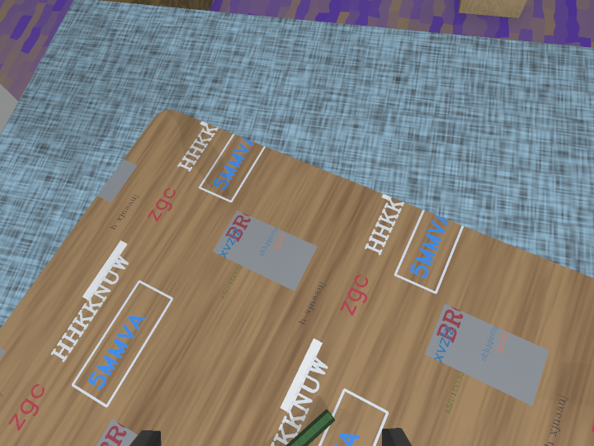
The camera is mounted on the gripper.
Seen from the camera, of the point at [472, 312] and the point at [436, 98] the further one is the point at [436, 98].
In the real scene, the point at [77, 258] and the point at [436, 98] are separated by 29 cm, point to point.
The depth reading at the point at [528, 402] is 25 cm.
